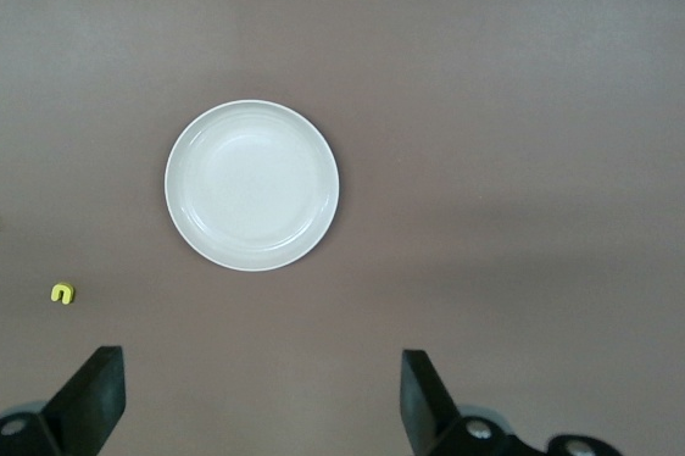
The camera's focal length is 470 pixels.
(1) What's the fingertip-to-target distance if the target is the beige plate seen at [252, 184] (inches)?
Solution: Approximately 15.7 inches.
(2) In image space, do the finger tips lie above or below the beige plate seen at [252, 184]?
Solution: Below.
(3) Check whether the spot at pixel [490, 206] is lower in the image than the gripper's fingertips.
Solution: No.
